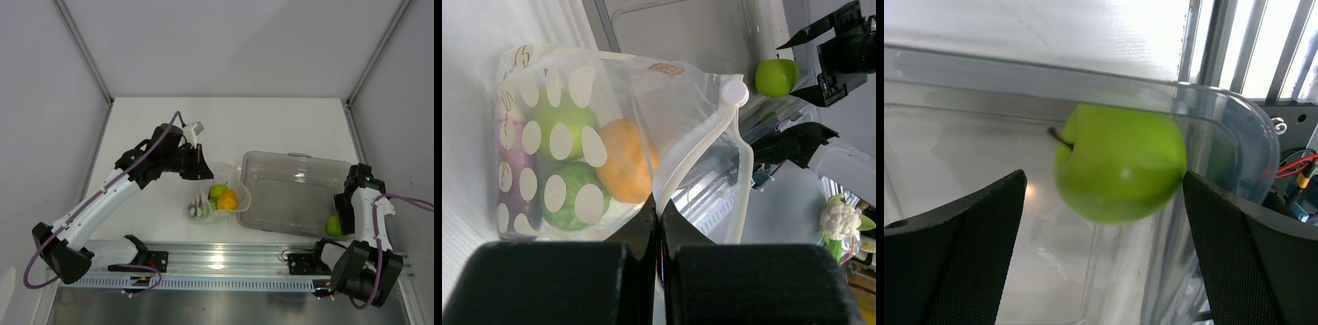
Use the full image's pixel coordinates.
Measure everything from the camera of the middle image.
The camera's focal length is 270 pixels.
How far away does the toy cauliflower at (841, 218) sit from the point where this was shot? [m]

0.752 m

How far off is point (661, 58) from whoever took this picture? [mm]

403 mm

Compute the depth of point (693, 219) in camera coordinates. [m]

0.483 m

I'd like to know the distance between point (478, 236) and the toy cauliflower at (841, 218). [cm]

86.1 cm

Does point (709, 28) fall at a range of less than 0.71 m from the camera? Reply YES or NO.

YES

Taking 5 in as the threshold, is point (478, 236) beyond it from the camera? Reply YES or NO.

YES

